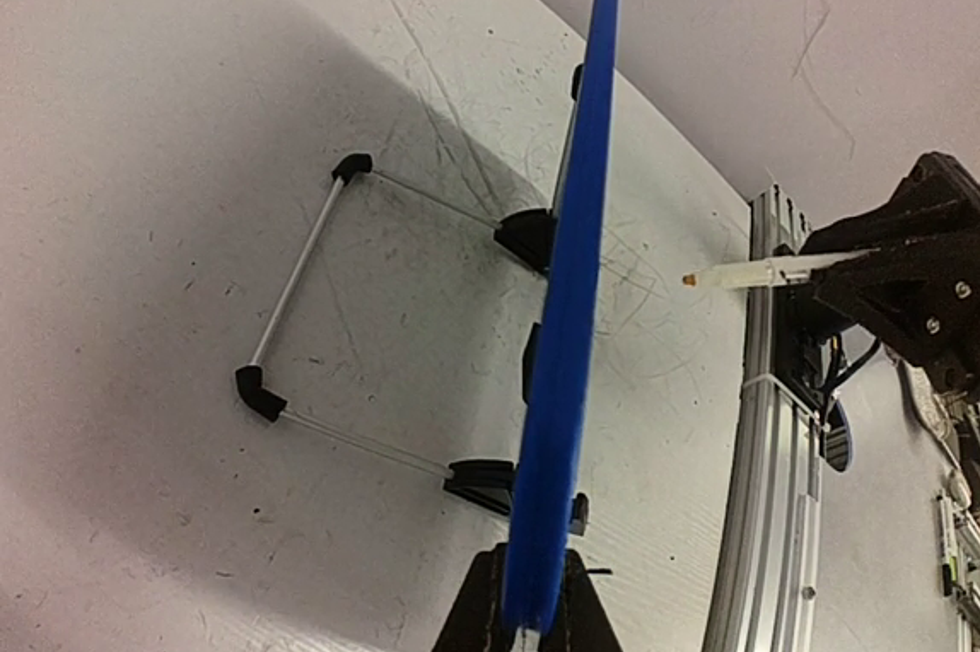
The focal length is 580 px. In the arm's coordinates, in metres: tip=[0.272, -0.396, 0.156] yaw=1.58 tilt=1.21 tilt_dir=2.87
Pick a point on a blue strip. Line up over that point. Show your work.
Blue strip: pixel (552, 425)
Going straight down, the gripper lands at: (302, 604)
Gap right in the image ≈ -0.028 m (measured parallel to the ground, though from here the point appears right of the landing spot)
Gap up in the image ≈ 0.006 m
Image right, in the arm's axes = (cos(yaw), sin(yaw)) = (cos(1.58), sin(1.58)) = (-0.009, 1.000)
Image up, in the arm's axes = (-sin(yaw), cos(yaw)) = (-1.000, -0.009)
Move = gap right * image right + gap up * image up = -0.028 * (-0.009, 1.000) + 0.006 * (-1.000, -0.009) = (-0.006, -0.028) m
New position = tip + move = (0.272, -0.396) + (-0.006, -0.028) = (0.266, -0.424) m
Length of the move = sqrt((-0.006)^2 + (-0.028)^2) = 0.029 m
Already lined up (within 0.02 m)? 0.029 >= 0.02, so no
